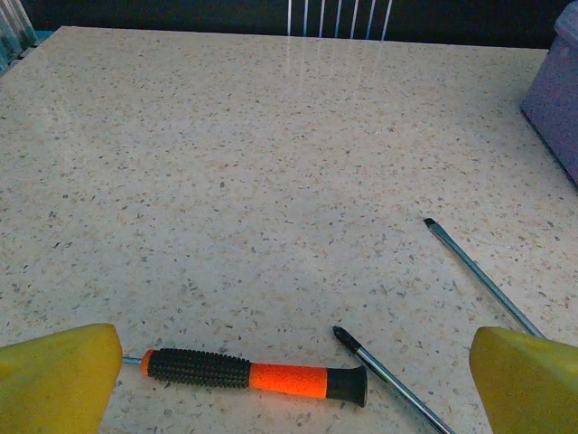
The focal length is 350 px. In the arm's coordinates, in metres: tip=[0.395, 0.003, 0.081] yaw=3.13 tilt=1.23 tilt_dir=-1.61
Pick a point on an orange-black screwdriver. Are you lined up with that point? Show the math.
Orange-black screwdriver: at (262, 375)
Spot straight below the gripper: (284, 415)
Offset right in the image ≈ -0.010 m
Offset up in the image ≈ 0.012 m
Image right, in the arm's axes = (cos(yaw), sin(yaw)) = (cos(3.13), sin(3.13)) = (-1.000, 0.012)
Image up, in the arm's axes = (-sin(yaw), cos(yaw)) = (-0.012, -1.000)
Move = offset right × image right + offset up × image up = -0.010 × (-1.000, 0.012) + 0.012 × (-0.012, -1.000) = (0.010, -0.012) m
Target = tip + move = (0.395, 0.003) + (0.010, -0.012) = (0.405, -0.009) m
Length of the move = √(0.010² + (-0.012)²) = 0.016 m
Lined up (within 0.02 m)? 0.016 < 0.02, so yes
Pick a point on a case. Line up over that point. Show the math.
Case: at (555, 117)
Spot straight below the gripper: (284, 415)
Offset right in the image ≈ 0.201 m
Offset up in the image ≈ 0.198 m
Image right, in the arm's axes = (cos(yaw), sin(yaw)) = (cos(3.13), sin(3.13)) = (-1.000, 0.012)
Image up, in the arm's axes = (-sin(yaw), cos(yaw)) = (-0.012, -1.000)
Move = offset right × image right + offset up × image up = 0.201 × (-1.000, 0.012) + 0.198 × (-0.012, -1.000) = (-0.203, -0.196) m
Target = tip + move = (0.395, 0.003) + (-0.203, -0.196) = (0.192, -0.193) m
Length of the move = √((-0.203)² + (-0.196)²) = 0.282 m
Lined up already (within 0.02 m)? 0.282 ≥ 0.02, so no
